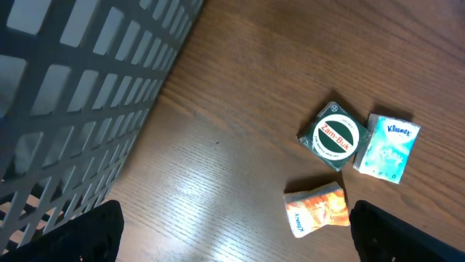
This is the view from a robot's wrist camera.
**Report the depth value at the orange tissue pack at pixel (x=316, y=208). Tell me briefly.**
The camera is 288 millimeters from the orange tissue pack at pixel (x=316, y=208).

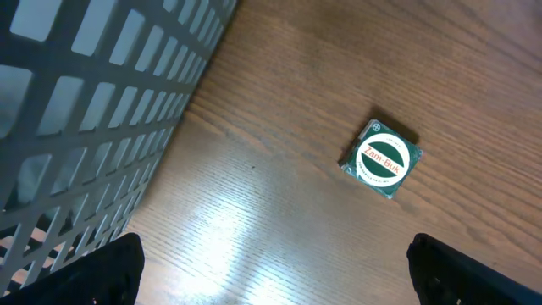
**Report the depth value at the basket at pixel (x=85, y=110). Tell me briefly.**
The camera is 127 millimeters from the basket at pixel (x=85, y=110).

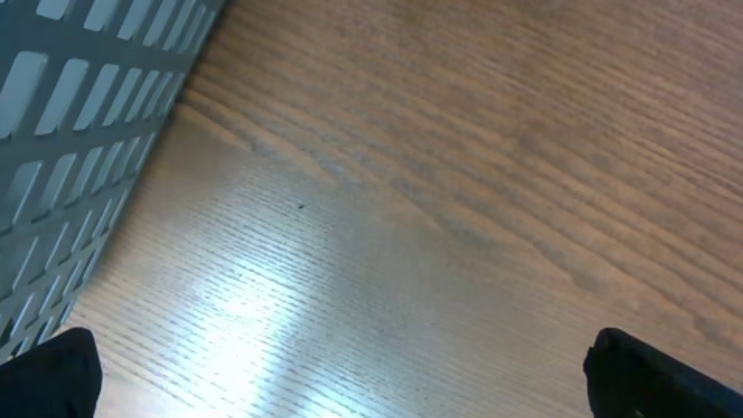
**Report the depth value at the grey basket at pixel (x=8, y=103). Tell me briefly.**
The camera is 133 millimeters from the grey basket at pixel (x=8, y=103).

